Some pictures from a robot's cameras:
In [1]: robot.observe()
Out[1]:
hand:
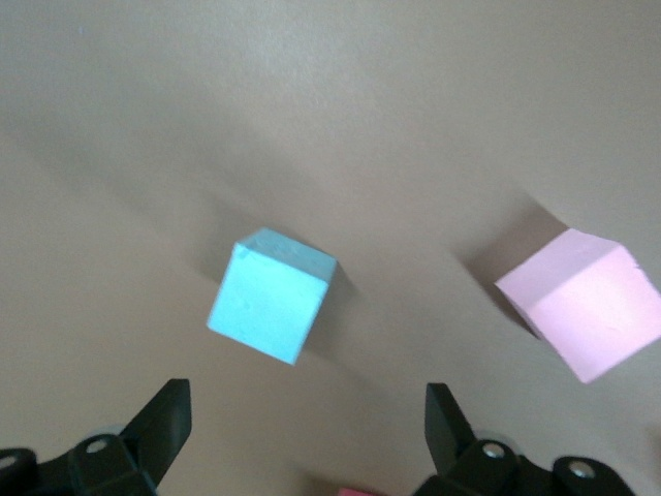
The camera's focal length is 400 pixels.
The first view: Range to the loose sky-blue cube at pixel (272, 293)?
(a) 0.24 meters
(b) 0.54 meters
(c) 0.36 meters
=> a
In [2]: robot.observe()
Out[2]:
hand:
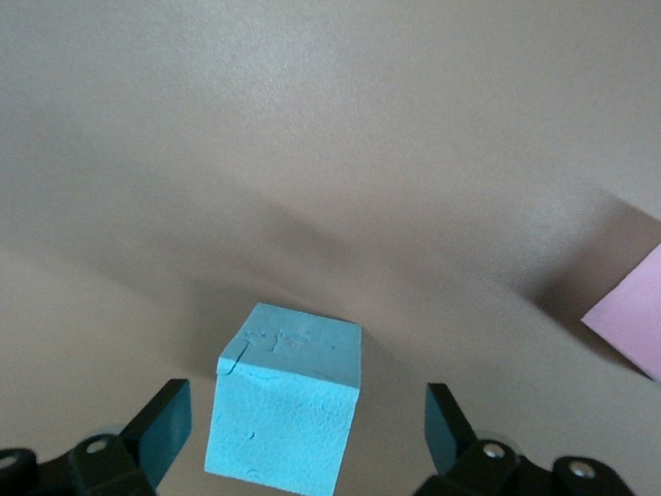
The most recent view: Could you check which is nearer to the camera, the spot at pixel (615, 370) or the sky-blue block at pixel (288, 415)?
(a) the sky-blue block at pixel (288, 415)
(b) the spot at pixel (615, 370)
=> a
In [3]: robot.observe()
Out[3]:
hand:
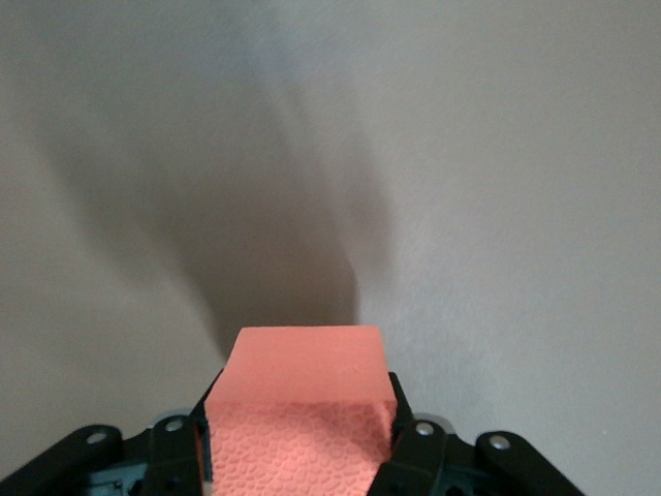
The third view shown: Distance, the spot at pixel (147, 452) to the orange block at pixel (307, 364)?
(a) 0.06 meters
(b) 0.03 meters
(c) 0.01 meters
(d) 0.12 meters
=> a
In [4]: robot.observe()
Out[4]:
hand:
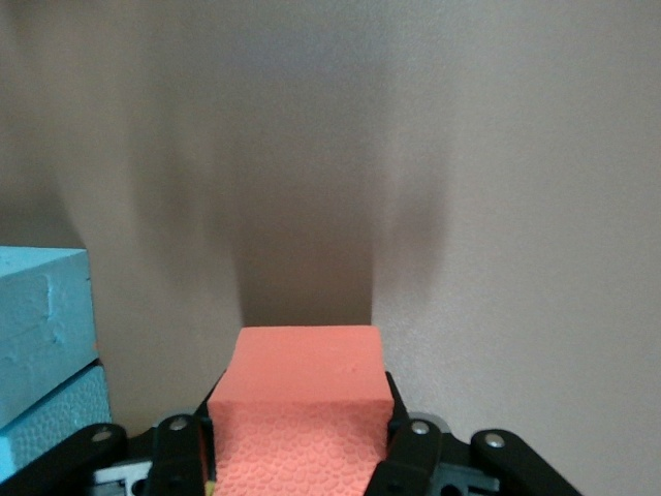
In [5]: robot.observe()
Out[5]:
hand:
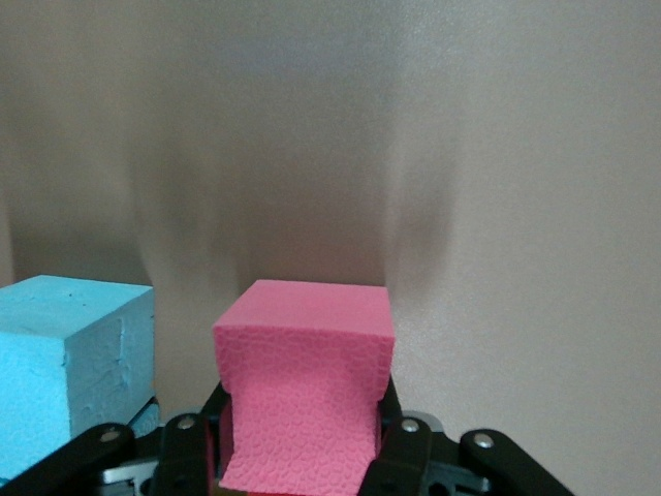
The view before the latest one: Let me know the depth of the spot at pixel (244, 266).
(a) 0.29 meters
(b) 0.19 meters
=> b
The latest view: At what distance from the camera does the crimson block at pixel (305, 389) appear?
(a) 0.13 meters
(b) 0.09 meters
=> a
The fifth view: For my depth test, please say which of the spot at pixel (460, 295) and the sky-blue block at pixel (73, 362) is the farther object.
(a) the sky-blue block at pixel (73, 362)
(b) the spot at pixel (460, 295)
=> b
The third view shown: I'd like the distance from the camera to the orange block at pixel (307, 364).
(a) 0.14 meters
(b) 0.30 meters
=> a
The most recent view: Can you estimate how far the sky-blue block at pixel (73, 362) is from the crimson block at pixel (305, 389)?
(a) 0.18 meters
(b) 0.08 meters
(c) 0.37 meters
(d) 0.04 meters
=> b
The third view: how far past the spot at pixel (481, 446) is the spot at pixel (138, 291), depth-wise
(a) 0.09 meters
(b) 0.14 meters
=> a
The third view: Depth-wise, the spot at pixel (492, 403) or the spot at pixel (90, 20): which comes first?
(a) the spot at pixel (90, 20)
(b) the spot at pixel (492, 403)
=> a
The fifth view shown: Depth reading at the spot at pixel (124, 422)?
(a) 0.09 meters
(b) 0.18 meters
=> b
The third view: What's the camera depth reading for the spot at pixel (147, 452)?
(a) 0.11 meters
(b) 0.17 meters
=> a
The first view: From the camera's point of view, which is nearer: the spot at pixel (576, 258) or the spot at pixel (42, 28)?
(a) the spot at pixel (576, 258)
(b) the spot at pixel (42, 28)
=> a
